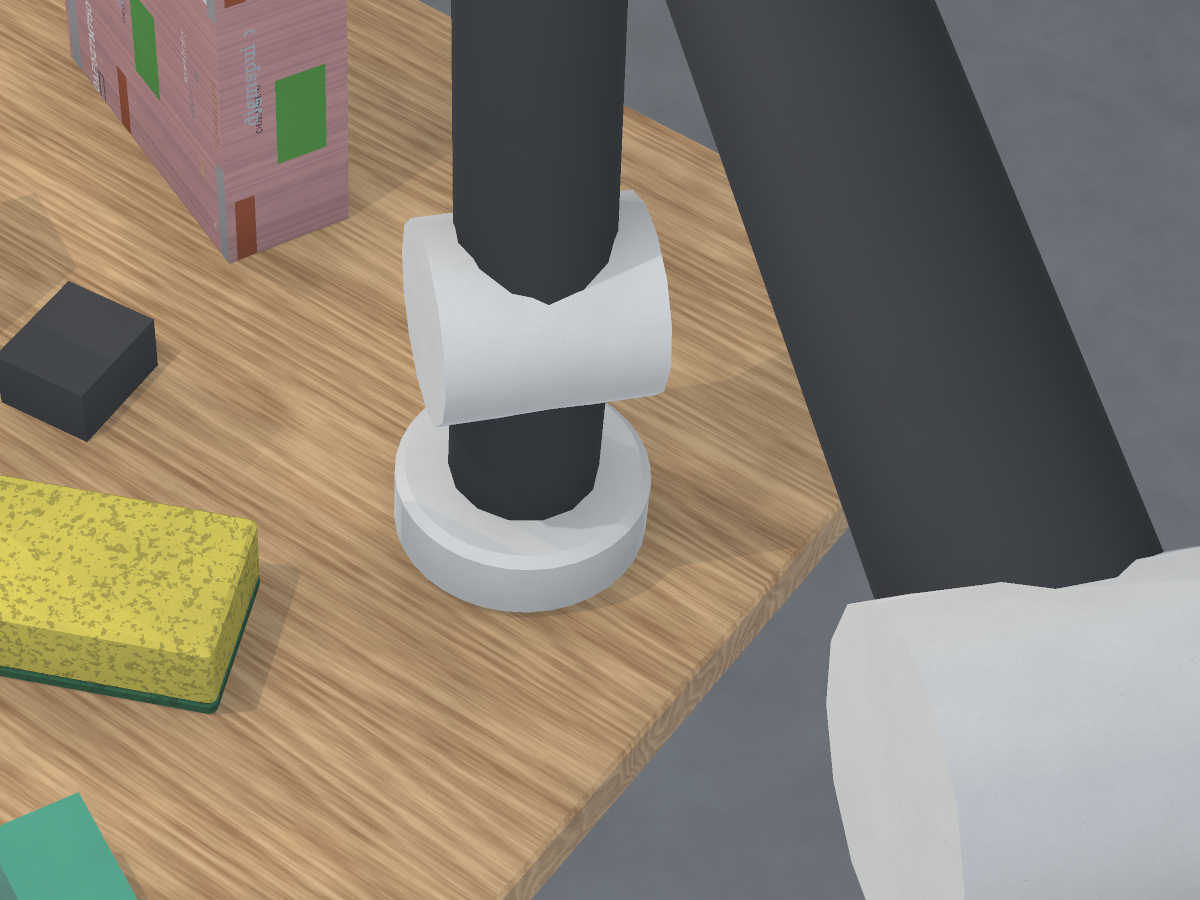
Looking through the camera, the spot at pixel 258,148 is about 1.135m away.
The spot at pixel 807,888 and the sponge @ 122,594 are 0.914m apart.
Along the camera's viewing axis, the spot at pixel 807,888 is 1.815m out.
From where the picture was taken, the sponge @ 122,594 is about 0.999m away.
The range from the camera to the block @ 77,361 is 1.091m.
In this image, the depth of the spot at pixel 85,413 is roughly 1.088m.
